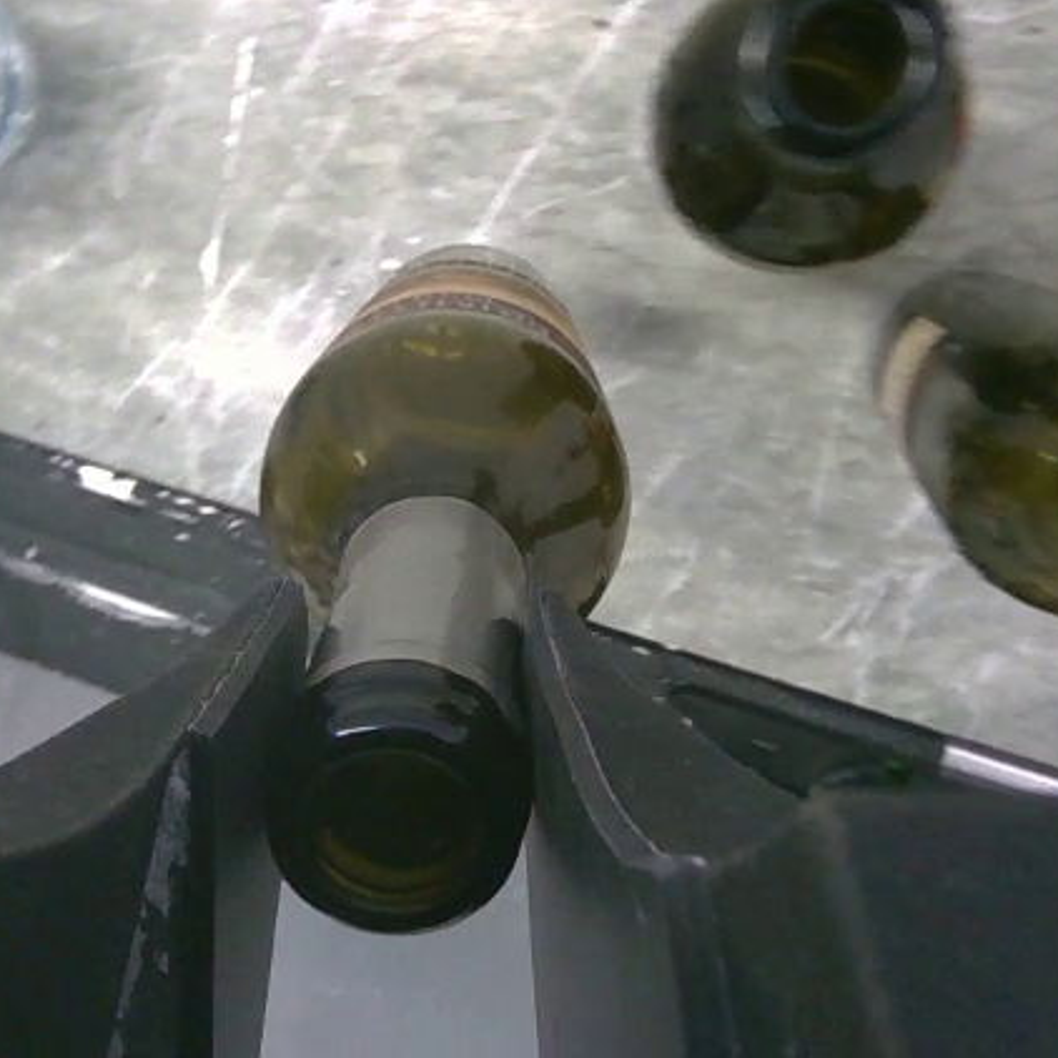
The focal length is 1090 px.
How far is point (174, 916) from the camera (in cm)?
7.9
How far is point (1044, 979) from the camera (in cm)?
3.0
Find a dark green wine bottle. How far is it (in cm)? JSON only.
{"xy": [811, 81], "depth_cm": 16.2}
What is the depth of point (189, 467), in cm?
53.8
